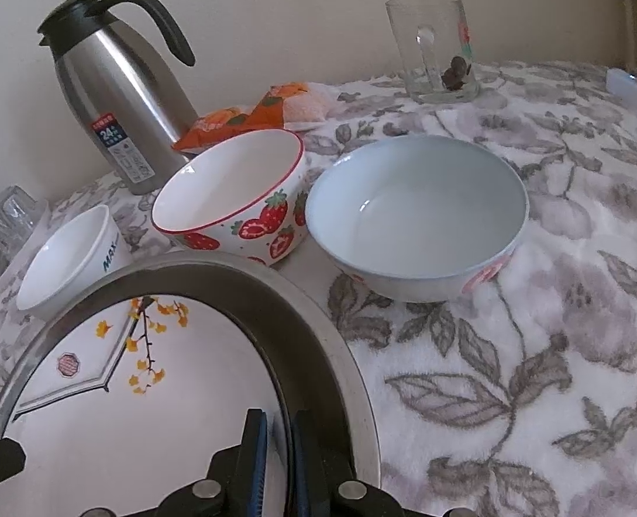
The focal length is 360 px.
* **closest between point (424,380) and point (223,134):** point (424,380)
* **nearer to lens (point (281,347) / point (271,247)):** point (281,347)
* **point (508,488) distance to camera:** 0.114 metres
